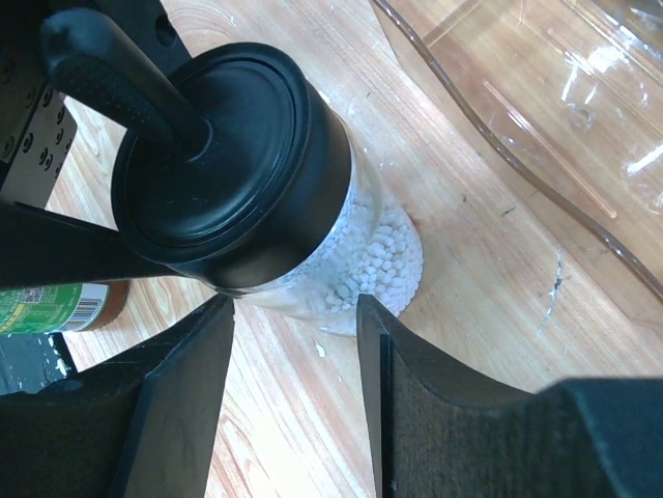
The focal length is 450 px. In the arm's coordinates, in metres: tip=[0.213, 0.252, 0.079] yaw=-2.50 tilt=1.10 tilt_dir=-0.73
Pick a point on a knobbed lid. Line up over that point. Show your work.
Knobbed lid: pixel (228, 213)
Spot straight below the gripper: (293, 304)
Offset right in the image: about 0.007 m (measured parallel to the ground, though from here the point appears left of the landing spot)
Offset up in the image: about 0.017 m
Image right, in the arm's axes = (cos(yaw), sin(yaw)) = (cos(-2.50), sin(-2.50)) = (-0.801, -0.598)
Image up, in the arm's axes = (-sin(yaw), cos(yaw)) = (0.598, -0.801)
Move = offset right * image right + offset up * image up = 0.007 * (-0.801, -0.598) + 0.017 * (0.598, -0.801) = (0.005, -0.018) m
New position = tip + move = (0.213, 0.252) + (0.005, -0.018) = (0.218, 0.234) m
Distance to move = sqrt(0.005^2 + (-0.018)^2) = 0.019 m
Lined up already (within 0.02 m)? 0.019 < 0.02, so yes
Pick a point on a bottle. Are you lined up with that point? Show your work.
Bottle: pixel (78, 306)
Spot straight below the gripper: (293, 304)
Offset right in the image: about -0.133 m
Offset up in the image: about 0.004 m
Image right, in the arm's axes = (cos(yaw), sin(yaw)) = (cos(-2.50), sin(-2.50)) = (-0.801, -0.598)
Image up, in the arm's axes = (-sin(yaw), cos(yaw)) = (0.598, -0.801)
Move = offset right * image right + offset up * image up = -0.133 * (-0.801, -0.598) + 0.004 * (0.598, -0.801) = (0.109, 0.076) m
New position = tip + move = (0.213, 0.252) + (0.109, 0.076) = (0.322, 0.328) m
Distance to move = sqrt(0.109^2 + 0.076^2) = 0.133 m
Lined up (within 0.02 m)? 0.133 >= 0.02, so no
